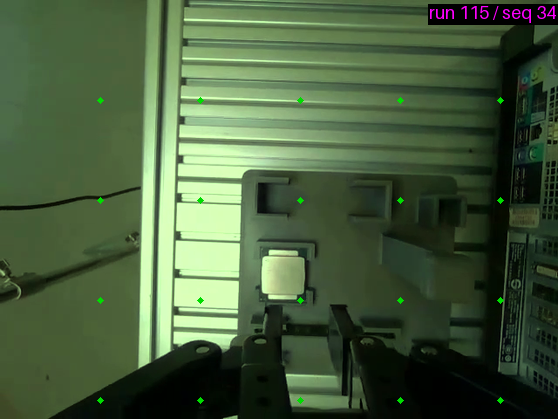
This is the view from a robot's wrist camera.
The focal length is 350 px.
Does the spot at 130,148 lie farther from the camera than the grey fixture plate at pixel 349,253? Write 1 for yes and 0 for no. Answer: 1
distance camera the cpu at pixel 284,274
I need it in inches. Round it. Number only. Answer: 13
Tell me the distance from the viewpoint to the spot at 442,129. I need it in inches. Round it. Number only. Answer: 14
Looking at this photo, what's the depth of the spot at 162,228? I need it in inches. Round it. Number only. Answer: 14
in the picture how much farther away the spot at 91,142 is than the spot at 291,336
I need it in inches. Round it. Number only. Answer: 34
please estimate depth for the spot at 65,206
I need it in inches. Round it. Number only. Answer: 48
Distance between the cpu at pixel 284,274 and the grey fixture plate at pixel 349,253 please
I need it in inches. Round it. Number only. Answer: 3
